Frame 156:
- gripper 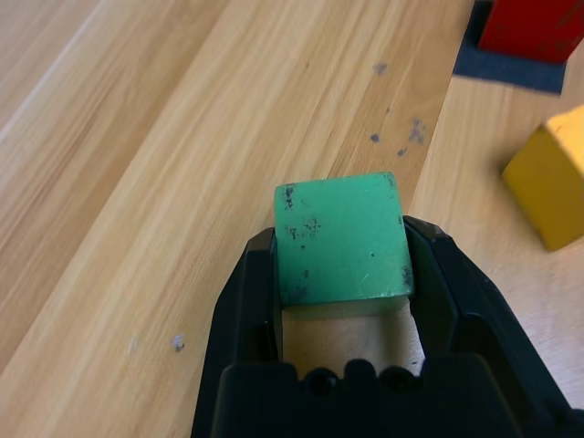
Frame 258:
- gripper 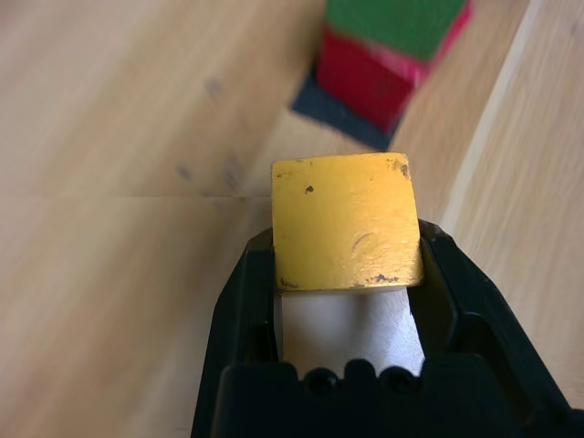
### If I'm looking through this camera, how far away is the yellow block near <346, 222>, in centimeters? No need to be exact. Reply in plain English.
The yellow block near <346, 222> lies at roughly 10 cm from the camera.

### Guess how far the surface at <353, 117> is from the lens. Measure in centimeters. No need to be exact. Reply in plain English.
Looking through the camera, the surface at <353, 117> is about 17 cm away.

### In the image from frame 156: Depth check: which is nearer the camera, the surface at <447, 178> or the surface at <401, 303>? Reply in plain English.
In the comparison between the surface at <447, 178> and the surface at <401, 303>, the closer to the camera is the surface at <401, 303>.

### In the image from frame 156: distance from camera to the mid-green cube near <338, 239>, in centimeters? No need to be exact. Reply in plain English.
The range from the camera to the mid-green cube near <338, 239> is 11 cm.

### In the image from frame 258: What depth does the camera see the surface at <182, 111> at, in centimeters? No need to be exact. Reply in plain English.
The camera is separated from the surface at <182, 111> by 16 cm.

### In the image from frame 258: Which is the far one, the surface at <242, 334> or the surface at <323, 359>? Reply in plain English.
Comparing the surface at <323, 359> and the surface at <242, 334>, the more distant object is the surface at <323, 359>.

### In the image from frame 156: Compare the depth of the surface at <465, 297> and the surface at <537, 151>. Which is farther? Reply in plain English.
Looking at the surface at <465, 297> and the surface at <537, 151>, the one further back is the surface at <537, 151>.

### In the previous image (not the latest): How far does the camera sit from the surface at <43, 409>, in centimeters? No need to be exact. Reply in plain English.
The photo places the surface at <43, 409> at a depth of 14 cm.

